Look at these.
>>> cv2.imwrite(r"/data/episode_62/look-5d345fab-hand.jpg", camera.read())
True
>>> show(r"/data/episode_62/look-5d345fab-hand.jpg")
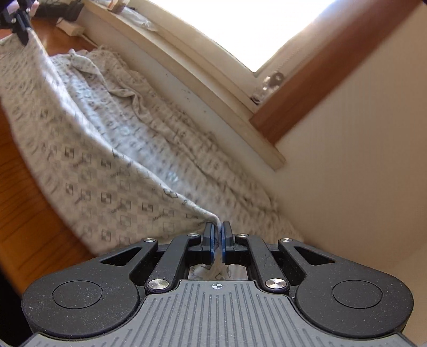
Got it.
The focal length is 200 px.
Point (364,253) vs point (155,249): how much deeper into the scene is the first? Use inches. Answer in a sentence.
Compared with point (155,249), point (364,253) is farther from the lens by 14.1 inches.
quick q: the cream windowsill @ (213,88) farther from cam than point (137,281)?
Yes
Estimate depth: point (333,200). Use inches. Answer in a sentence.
From the viewpoint of this photo, point (333,200) is 15.7 inches away.
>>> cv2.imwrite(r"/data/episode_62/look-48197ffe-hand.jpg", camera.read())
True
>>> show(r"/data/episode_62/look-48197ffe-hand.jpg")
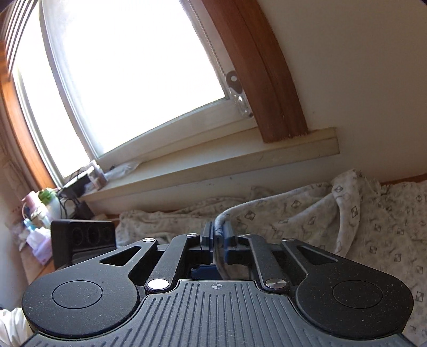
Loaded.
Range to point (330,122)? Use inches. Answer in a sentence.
The picture puts point (330,122) at a depth of 9.5 inches.
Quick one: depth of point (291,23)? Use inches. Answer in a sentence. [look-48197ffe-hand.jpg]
The picture puts point (291,23) at a depth of 7.4 inches.
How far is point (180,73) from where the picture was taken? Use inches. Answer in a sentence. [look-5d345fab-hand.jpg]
The camera is separated from point (180,73) by 14.4 inches.
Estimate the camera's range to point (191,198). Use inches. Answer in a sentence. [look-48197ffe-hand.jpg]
The depth of point (191,198) is 15.3 inches.
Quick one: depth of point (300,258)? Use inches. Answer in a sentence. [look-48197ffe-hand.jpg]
Point (300,258) is at a depth of 2.8 inches.
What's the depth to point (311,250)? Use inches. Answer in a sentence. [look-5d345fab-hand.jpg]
From where the picture was taken, point (311,250) is about 3.0 inches away.
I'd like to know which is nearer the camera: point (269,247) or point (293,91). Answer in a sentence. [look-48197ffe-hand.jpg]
Of point (269,247) and point (293,91), the shallower in depth is point (269,247).
